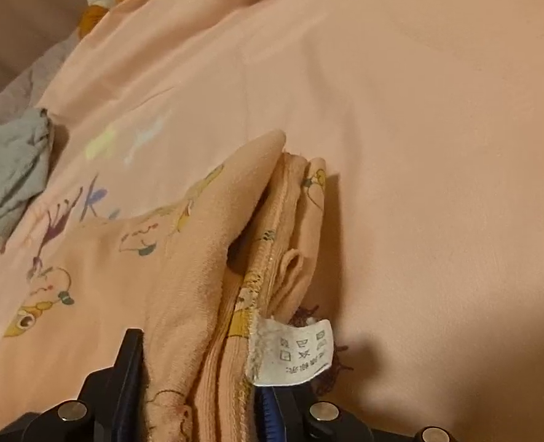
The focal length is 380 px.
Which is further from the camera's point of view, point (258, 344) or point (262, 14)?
point (262, 14)

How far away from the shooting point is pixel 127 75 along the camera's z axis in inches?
19.91

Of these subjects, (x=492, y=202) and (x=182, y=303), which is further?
(x=492, y=202)

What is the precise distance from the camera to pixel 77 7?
3.626 feet

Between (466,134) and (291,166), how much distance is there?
0.278ft

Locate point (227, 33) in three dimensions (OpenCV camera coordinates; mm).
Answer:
(-41, -211, 387)

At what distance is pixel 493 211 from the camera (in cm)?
12.8

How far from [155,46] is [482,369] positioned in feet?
1.711

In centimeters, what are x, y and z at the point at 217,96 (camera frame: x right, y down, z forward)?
(-4.5, -10.9, 31.6)

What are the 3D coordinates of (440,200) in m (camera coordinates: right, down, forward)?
(0.070, -0.009, 0.144)

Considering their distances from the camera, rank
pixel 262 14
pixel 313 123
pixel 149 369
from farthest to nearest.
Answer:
pixel 262 14, pixel 313 123, pixel 149 369

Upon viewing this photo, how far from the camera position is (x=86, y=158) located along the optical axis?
44.0cm

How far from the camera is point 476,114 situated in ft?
0.505

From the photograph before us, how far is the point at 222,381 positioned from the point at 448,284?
86 millimetres

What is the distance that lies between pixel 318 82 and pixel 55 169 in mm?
500

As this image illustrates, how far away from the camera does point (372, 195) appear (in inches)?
6.53

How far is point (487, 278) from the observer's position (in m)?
0.116

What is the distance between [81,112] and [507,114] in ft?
2.005

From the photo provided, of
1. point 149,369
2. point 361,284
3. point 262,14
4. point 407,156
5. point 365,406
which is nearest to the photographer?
point 149,369

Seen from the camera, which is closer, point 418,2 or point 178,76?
point 418,2

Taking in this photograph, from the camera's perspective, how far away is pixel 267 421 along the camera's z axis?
0.260 ft

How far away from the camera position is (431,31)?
0.659 ft
